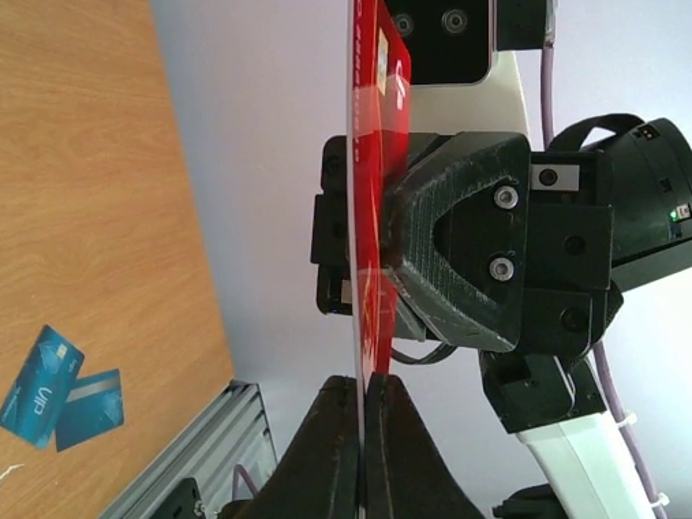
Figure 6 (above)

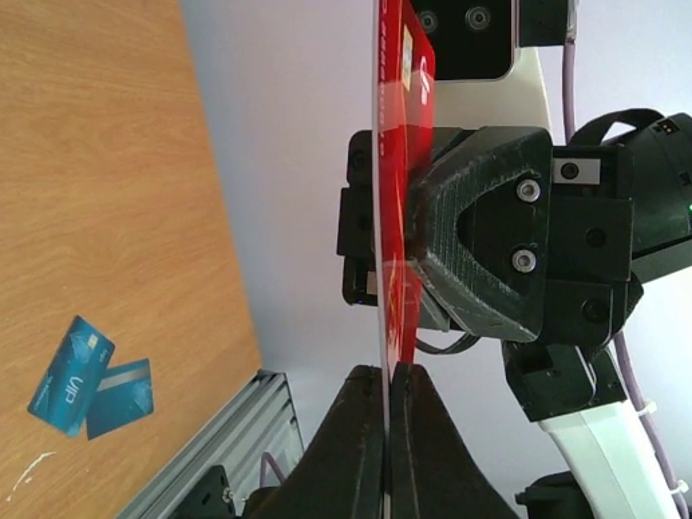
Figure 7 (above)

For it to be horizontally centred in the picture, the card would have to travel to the right.
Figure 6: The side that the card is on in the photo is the left.
